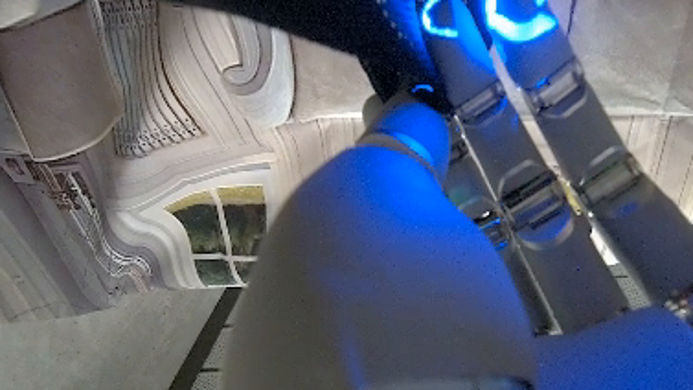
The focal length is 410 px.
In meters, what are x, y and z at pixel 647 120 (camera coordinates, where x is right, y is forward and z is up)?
(0.417, 0.505, 0.097)

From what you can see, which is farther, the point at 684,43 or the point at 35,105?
the point at 35,105

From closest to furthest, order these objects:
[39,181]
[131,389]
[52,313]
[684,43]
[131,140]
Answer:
1. [684,43]
2. [131,140]
3. [39,181]
4. [52,313]
5. [131,389]

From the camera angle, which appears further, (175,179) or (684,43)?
(175,179)

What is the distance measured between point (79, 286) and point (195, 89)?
52.6cm

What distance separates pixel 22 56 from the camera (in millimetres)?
631

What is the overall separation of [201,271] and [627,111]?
761mm

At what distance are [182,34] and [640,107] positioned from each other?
583 mm

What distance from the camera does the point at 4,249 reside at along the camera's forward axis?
88.4cm

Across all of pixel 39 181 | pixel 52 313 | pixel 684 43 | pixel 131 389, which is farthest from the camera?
pixel 131 389

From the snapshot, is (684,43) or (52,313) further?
(52,313)

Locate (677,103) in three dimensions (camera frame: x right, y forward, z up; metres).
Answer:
(0.443, 0.483, 0.115)

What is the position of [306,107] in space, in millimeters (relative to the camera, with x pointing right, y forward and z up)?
(-51, 618, 112)

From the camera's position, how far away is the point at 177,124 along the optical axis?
606 mm

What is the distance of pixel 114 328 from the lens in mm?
1359

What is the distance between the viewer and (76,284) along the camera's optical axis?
0.883 m

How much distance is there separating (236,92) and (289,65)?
0.260ft

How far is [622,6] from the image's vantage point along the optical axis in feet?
1.511

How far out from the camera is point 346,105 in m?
0.606

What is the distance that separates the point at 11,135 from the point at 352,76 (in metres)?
0.521

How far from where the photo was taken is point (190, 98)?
57.7 centimetres

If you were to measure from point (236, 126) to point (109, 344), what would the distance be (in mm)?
1017

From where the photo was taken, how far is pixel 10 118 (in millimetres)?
709
